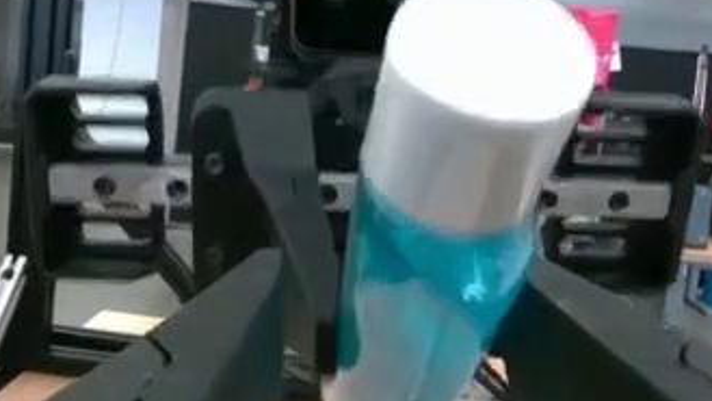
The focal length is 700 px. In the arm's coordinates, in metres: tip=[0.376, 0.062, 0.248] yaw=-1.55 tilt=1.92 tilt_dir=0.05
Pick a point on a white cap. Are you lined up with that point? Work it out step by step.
White cap: pixel (488, 68)
Spot straight below the gripper: (380, 360)
Offset right in the picture ≈ 0.004 m
Offset up in the picture ≈ -0.035 m, after correcting for the viewing angle (in raw pixels, the point is above the landing spot)
Picture right, in the arm's axes = (cos(yaw), sin(yaw)) = (cos(-1.55), sin(-1.55)) = (0.021, -1.000)
Picture up, in the arm's axes = (-sin(yaw), cos(yaw)) = (1.000, 0.021)
Move = offset right · picture right + offset up · picture up = 0.004 · (0.021, -1.000) + (-0.035) · (1.000, 0.021) = (-0.035, -0.005) m
Goal = tip + move = (0.376, 0.062) + (-0.035, -0.005) = (0.341, 0.057) m
Distance to move = √((-0.035)² + (-0.005)²) = 0.035 m
Lined up (within 0.02 m)? 0.035 ≥ 0.02, so no
